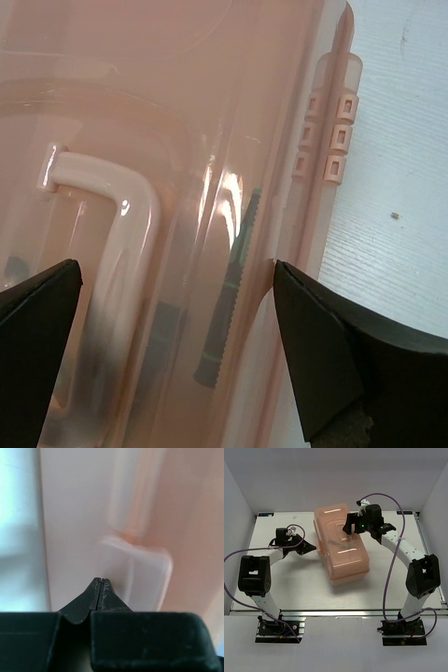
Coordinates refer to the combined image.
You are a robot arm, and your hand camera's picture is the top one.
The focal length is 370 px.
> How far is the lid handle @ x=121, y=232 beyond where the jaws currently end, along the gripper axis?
0.007 meters
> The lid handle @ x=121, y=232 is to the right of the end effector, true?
no
